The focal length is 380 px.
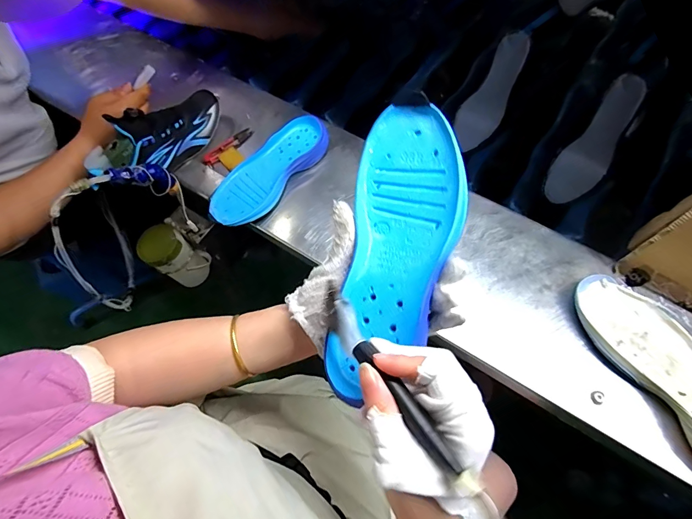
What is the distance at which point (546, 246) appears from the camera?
57.6 cm

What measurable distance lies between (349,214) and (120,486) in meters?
0.239

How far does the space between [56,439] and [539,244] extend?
602 mm

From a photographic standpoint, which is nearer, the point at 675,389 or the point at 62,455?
the point at 62,455

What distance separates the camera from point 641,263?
52.2cm

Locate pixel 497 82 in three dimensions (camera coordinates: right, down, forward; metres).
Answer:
(0.283, -0.329, 0.698)

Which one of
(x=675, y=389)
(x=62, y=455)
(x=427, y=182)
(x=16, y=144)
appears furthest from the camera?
(x=16, y=144)

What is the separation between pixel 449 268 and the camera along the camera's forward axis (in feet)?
0.993

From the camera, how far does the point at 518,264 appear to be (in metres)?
0.566

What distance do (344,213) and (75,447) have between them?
0.789ft

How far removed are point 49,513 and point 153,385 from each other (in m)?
0.163

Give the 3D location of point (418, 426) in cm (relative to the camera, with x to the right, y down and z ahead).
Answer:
(4.5, 10.3, 23.0)

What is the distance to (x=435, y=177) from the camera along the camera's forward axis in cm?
32.2

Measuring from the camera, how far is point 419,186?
12.87 inches

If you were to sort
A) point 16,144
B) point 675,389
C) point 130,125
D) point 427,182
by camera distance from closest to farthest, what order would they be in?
point 427,182 < point 675,389 < point 130,125 < point 16,144

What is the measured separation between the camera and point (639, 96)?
0.616 metres

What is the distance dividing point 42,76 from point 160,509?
0.950 metres

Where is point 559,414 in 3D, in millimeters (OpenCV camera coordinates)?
(284, 206, 499)

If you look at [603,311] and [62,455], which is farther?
[603,311]

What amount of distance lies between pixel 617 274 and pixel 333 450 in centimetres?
47.7

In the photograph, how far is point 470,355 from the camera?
521 mm

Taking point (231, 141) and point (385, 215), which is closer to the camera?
point (385, 215)

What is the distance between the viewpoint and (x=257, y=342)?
1.157 feet
